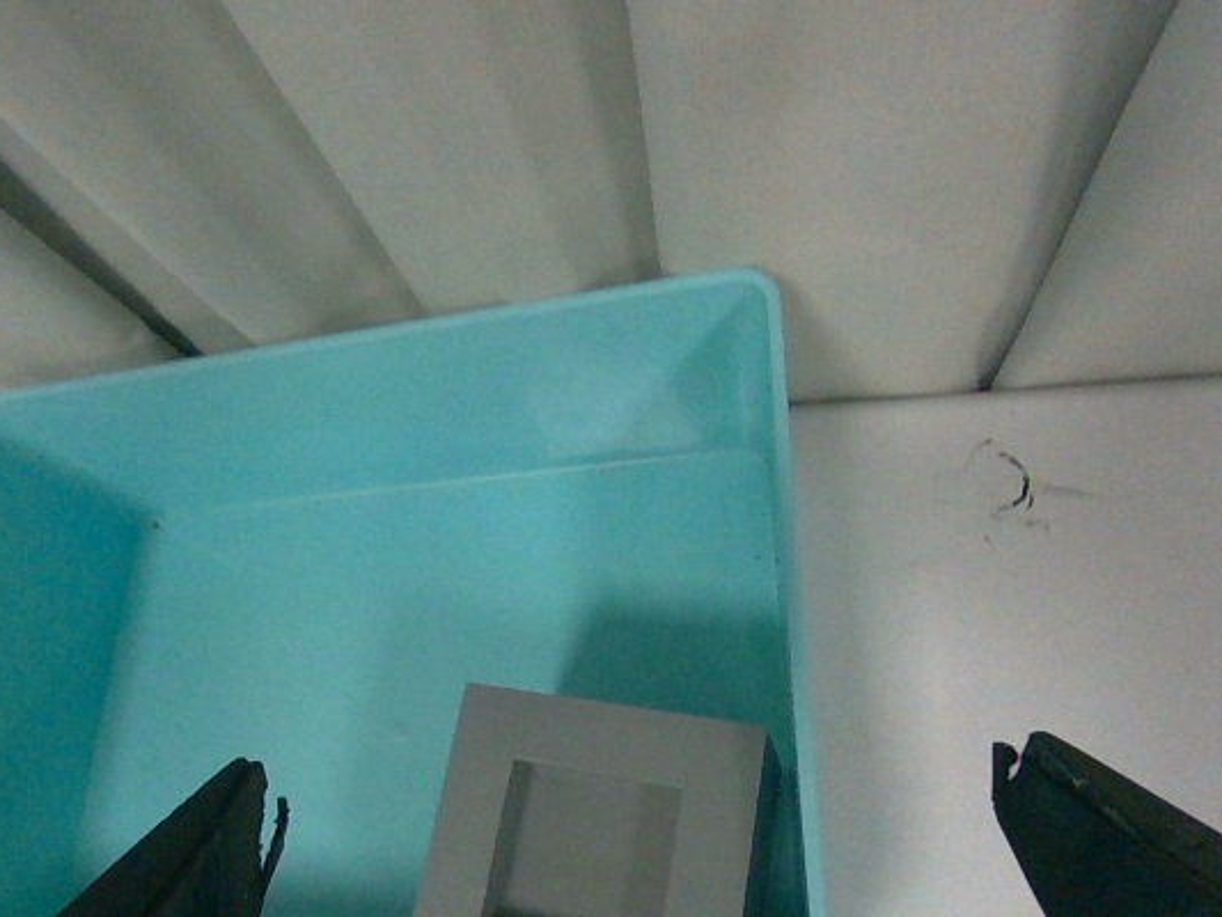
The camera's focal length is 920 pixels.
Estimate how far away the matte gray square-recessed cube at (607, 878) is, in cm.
25.7
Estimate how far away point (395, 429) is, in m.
0.366
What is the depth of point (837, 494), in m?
0.350
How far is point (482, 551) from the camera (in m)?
0.385
